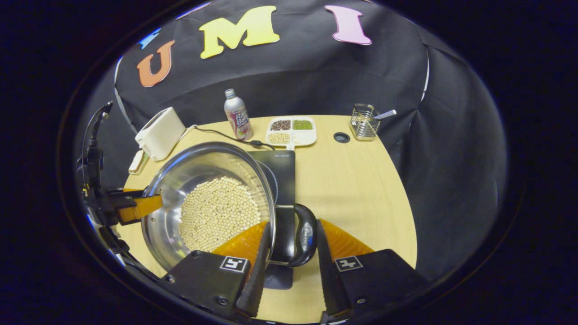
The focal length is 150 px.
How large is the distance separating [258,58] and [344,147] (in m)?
0.52

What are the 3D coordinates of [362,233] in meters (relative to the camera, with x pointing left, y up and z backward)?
(-0.149, -0.156, -0.244)

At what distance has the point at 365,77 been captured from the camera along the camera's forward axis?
453 mm

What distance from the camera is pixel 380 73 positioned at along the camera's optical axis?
16.25 inches

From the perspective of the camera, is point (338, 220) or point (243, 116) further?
point (243, 116)

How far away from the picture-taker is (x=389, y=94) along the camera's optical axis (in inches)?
19.04

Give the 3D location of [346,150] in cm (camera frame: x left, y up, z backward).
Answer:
(-16.1, 5.0, -39.7)

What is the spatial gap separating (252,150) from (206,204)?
268mm

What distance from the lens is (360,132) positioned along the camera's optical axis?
1.292 ft

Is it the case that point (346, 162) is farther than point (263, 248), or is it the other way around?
point (346, 162)

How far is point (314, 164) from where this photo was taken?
14.72 inches

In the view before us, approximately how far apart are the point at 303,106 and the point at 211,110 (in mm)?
472

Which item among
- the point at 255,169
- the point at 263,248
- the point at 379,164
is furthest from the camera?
the point at 379,164

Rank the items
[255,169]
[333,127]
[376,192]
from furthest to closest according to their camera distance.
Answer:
[333,127] > [376,192] > [255,169]

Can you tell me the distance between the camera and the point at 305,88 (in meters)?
0.54

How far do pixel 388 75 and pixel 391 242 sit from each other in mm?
699

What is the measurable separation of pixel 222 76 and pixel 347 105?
59.5cm

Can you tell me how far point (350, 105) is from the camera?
0.58 metres

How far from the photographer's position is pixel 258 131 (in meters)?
0.51

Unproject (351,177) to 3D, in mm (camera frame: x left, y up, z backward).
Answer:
(-150, -32, -338)

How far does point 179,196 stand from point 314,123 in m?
0.47

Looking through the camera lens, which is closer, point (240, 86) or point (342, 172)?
point (342, 172)

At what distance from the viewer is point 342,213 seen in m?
0.28
